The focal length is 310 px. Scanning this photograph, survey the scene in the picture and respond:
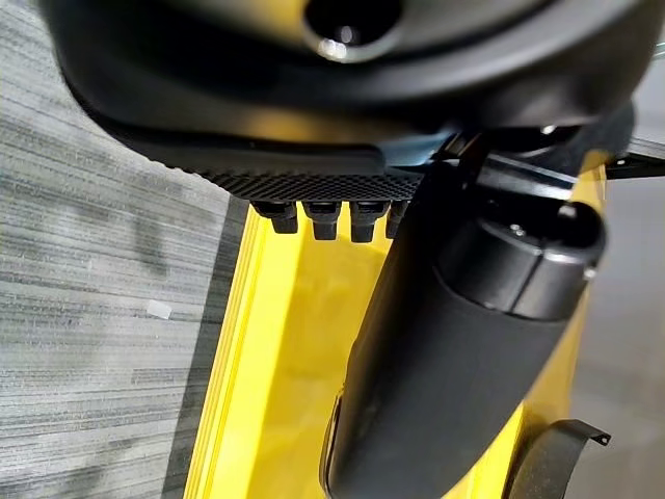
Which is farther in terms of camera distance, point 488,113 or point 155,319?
point 155,319

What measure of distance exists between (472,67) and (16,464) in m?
0.803

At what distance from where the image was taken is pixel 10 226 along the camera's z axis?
475 millimetres

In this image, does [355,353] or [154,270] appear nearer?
[355,353]

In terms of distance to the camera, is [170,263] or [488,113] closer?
[488,113]

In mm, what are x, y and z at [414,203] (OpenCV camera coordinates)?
(15, -14, 72)

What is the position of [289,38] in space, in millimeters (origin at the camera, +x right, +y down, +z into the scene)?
(-8, -31, 43)

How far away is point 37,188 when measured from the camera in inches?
19.38

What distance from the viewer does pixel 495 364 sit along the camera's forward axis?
67 millimetres

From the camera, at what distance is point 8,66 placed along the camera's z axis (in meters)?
0.451

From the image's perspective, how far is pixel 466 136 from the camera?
5.8cm

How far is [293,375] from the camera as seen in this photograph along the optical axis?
24.71 inches

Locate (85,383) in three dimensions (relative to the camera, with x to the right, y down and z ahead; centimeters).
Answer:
(-46.6, 21.2, 55.9)

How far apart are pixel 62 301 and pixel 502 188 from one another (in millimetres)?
695

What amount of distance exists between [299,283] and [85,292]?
0.367 meters

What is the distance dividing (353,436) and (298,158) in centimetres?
7.2

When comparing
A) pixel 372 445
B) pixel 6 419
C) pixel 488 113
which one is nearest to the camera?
pixel 488 113

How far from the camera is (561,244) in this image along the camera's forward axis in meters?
0.057

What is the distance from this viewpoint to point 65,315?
0.532 meters

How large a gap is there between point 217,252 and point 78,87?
698 mm

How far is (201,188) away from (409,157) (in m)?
0.693

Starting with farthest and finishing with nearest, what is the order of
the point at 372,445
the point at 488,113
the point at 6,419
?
the point at 6,419
the point at 372,445
the point at 488,113

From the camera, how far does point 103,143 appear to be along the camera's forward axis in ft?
1.787
